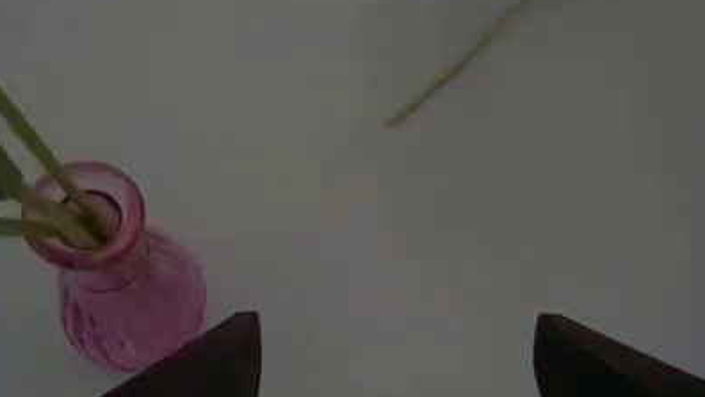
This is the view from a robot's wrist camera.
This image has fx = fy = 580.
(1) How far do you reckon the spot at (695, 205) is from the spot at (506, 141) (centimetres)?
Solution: That's roughly 14.3 centimetres.
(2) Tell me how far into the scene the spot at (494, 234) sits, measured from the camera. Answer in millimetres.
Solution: The spot at (494, 234) sits about 359 millimetres away.
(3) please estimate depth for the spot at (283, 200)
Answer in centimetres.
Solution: I'd say 33.9 centimetres.
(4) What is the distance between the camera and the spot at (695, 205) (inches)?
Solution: Somewhere near 15.7 inches.
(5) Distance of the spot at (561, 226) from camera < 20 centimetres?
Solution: no
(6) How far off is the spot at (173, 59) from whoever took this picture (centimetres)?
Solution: 35.7 centimetres.
